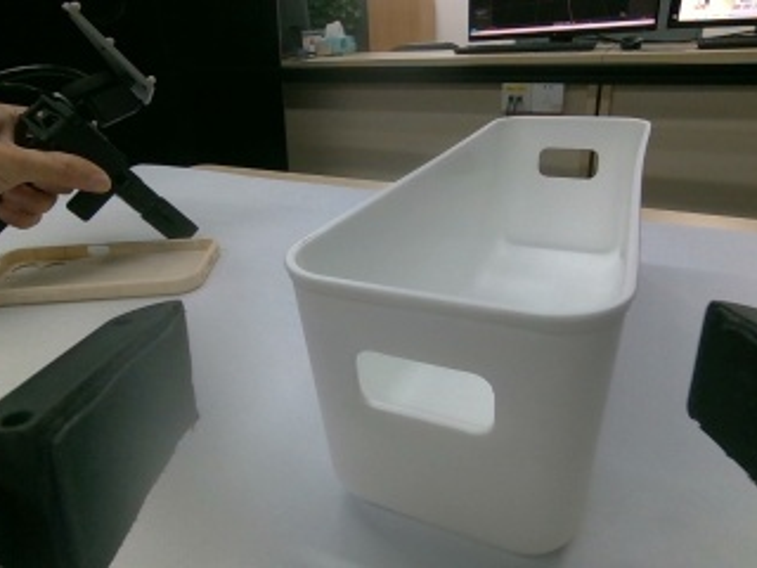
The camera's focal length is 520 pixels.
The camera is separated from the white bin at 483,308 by 12.2 centimeters.
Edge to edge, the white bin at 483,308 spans 8.6 centimeters.
